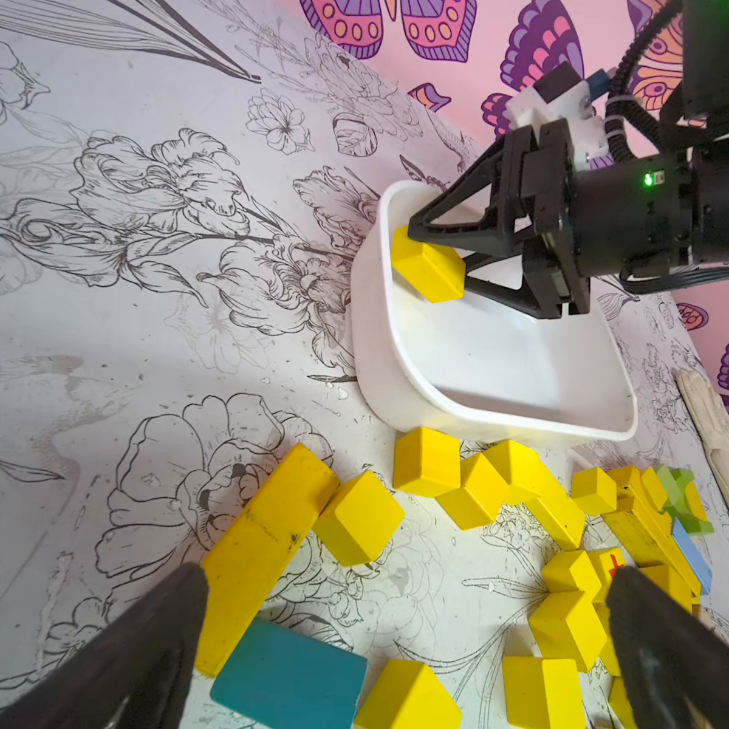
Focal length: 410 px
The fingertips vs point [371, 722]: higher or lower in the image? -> higher
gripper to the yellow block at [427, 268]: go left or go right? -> right
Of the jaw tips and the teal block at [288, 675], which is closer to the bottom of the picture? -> the teal block at [288, 675]
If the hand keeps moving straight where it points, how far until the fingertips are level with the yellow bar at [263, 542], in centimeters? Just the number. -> 6.5
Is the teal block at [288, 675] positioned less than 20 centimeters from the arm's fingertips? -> yes
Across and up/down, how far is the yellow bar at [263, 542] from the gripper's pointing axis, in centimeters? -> left: 6.5, then down: 6.2
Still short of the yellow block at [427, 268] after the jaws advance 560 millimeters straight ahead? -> no
